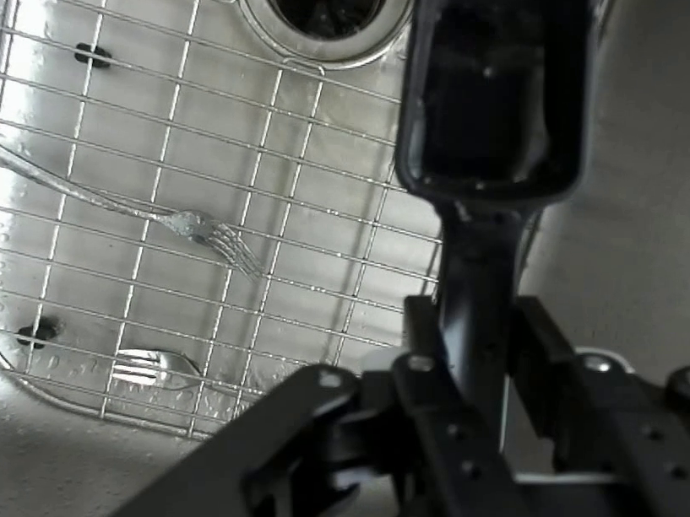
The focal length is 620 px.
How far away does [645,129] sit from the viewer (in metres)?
0.350

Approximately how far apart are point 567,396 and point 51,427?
1.298ft

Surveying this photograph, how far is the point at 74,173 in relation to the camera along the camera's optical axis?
40.8cm

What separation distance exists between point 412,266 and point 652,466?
0.351 m

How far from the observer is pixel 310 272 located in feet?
1.427

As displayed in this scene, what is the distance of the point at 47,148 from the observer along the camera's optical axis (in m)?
0.403

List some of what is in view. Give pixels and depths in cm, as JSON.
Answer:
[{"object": "squarish bowl", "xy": [494, 110], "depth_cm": 15.6}]

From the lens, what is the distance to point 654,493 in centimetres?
8.2

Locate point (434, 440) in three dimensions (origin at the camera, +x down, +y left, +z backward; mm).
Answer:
(28, -14, -94)

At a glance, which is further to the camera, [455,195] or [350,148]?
[350,148]

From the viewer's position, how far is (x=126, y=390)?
43.9 cm

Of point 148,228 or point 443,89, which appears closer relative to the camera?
point 443,89

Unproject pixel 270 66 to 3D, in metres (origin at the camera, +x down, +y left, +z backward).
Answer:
(-0.126, 0.048, -0.410)

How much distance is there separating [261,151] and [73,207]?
0.419 ft

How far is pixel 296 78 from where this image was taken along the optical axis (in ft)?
1.353

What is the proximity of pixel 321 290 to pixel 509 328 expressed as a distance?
0.282 meters

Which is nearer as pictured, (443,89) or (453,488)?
(453,488)

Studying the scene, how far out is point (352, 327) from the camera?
445 mm
